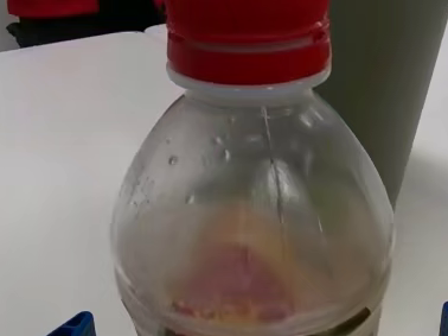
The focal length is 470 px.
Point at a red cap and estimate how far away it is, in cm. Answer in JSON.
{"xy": [235, 7], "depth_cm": 7.4}
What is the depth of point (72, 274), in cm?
31.2
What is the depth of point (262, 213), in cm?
8.9
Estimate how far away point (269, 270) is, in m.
0.090
